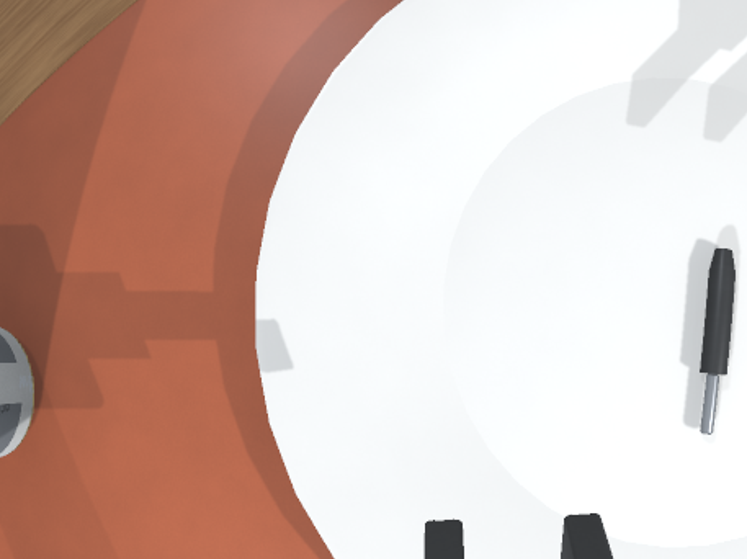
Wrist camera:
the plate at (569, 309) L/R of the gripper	right
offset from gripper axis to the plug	6.7 centimetres to the right / 0.6 centimetres up
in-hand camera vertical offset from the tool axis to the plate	0.6 centimetres up
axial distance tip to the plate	9.4 centimetres
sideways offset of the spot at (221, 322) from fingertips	8.7 centimetres to the left
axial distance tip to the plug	7.8 centimetres
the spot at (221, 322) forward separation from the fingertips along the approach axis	11.2 centimetres
